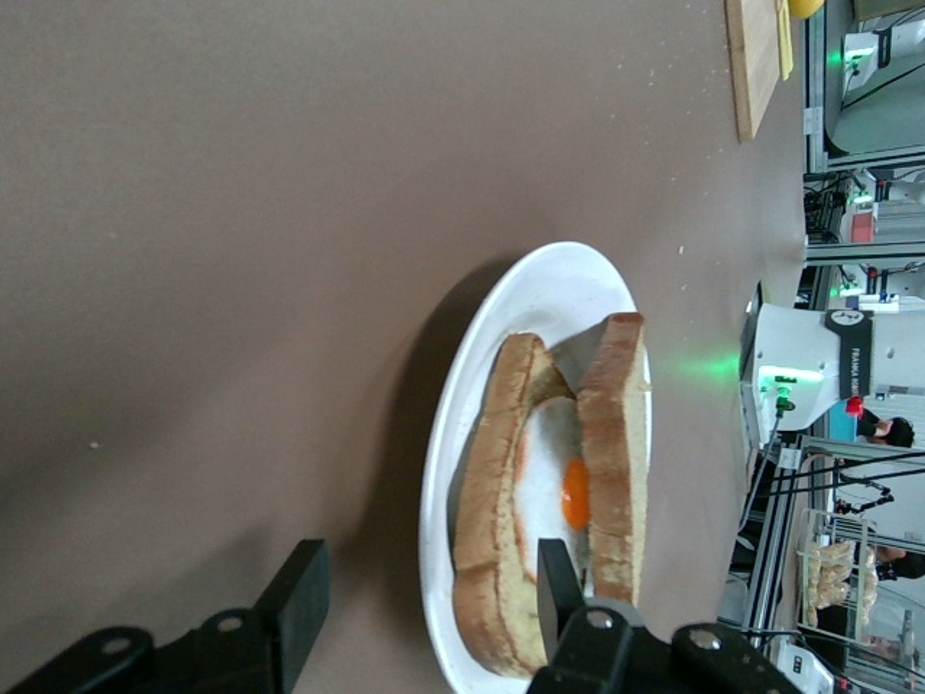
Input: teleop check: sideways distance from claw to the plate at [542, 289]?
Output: Right: 4.6 centimetres.
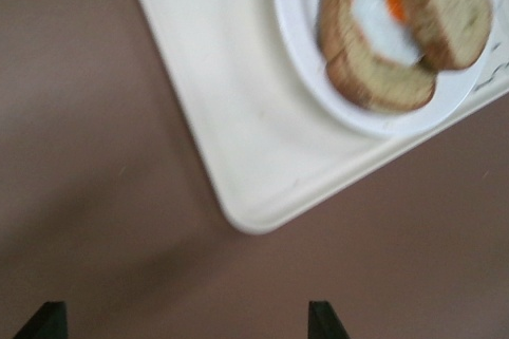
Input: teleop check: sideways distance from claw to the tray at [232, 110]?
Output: Right: 2.4 centimetres.
